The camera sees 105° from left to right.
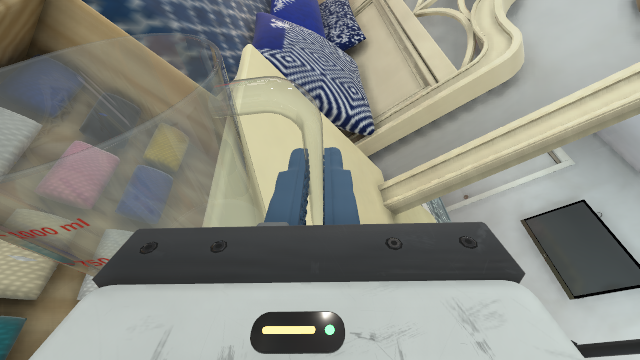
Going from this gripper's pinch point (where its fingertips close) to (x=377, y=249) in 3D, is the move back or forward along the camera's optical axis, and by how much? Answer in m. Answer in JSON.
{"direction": "back", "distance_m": 0.095}

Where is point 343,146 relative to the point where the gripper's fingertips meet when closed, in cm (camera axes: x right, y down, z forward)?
(6.8, -8.1, 52.8)

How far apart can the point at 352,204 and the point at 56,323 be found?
454 mm

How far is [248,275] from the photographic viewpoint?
0.063 meters

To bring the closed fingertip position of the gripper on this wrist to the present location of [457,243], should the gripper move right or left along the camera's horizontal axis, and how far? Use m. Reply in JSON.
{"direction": "right", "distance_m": 0.041}

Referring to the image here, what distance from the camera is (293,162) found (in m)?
0.141

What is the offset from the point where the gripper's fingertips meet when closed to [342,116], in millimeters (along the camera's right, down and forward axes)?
(78, -202, 674)

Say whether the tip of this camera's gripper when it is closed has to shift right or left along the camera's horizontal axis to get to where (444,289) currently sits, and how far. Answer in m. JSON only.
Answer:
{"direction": "right", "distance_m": 0.031}

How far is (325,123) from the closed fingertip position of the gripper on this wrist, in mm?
514

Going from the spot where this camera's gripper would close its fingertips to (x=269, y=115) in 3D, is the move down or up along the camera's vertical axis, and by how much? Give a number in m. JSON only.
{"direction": "up", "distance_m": 0.105}

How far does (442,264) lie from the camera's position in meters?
0.064

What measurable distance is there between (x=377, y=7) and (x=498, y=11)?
0.708 meters

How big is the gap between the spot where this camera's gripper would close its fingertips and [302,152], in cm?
1.5

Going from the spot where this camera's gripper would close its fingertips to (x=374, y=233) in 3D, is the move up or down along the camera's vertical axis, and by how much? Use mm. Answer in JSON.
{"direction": "down", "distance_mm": 28}

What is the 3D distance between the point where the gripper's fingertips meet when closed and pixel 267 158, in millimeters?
240

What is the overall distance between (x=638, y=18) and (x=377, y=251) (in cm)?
107.1

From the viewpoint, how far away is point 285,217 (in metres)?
0.100

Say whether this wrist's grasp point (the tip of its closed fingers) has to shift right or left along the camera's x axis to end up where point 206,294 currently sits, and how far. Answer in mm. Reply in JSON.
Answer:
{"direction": "left", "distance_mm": 25}

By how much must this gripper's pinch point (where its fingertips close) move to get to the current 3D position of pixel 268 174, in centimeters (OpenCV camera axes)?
(-7.5, 0.4, 21.0)

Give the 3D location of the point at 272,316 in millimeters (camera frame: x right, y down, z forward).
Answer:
(-10, 29, 53)
